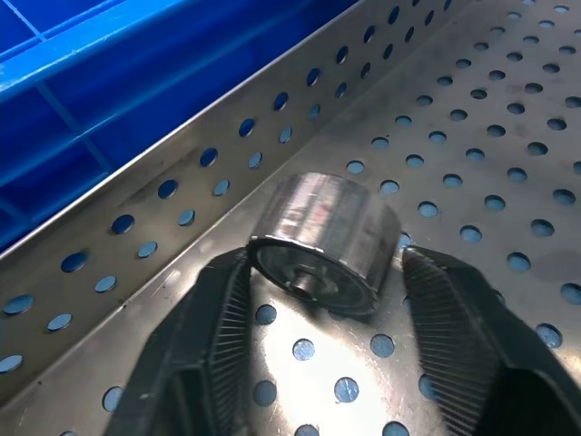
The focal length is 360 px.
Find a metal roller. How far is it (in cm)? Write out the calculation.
Pixel: (323, 241)
Edges: (262, 214), (389, 264)
Size in the image = sqrt((389 - 262)**2 + (264 - 214)**2) = 136 px
Physical size ~ 3.5 cm
Depth = focal length * physical size / size in the image = 360 * 3.5 / 136 = 9.3 cm
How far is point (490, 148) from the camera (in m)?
0.134
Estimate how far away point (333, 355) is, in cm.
9.9
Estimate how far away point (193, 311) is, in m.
0.074
